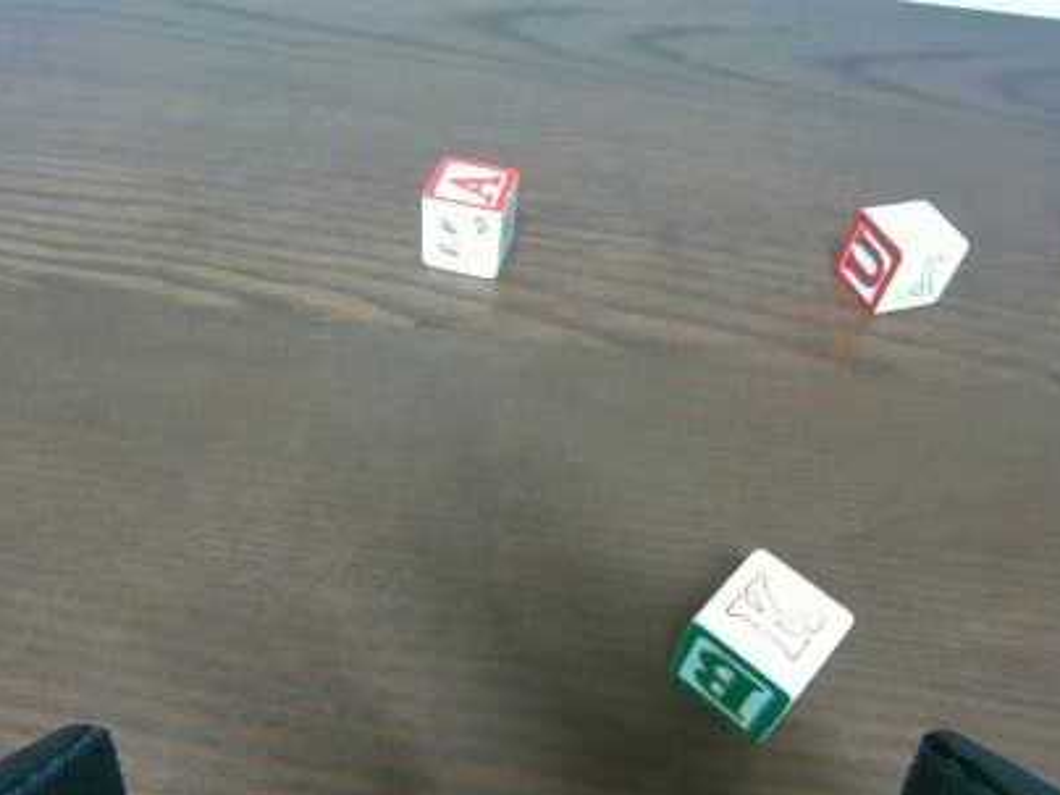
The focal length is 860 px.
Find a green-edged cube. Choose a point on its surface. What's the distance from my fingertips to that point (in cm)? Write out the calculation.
Where the fingertips would meet: pixel (495, 774), depth ≈ 9.5 cm
Green-edged cube: pixel (770, 628), depth ≈ 20.6 cm
Ahead = object depth - fingertip depth = 20.6 - 9.5 = 11.1 cm
Right of the fingertips ≈ 6.5 cm
Down from the fingertips ≈ 0.4 cm
Straight-line distance = sqrt(ahead^2 + right^2 + down^2) = sqrt(11.1^2 + 6.5^2 + 0.4^2) = 12.9 cm
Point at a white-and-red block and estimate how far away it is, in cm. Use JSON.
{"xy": [903, 250], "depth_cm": 31.0}
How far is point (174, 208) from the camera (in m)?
0.34
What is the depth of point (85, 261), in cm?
31.6
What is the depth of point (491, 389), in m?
0.29
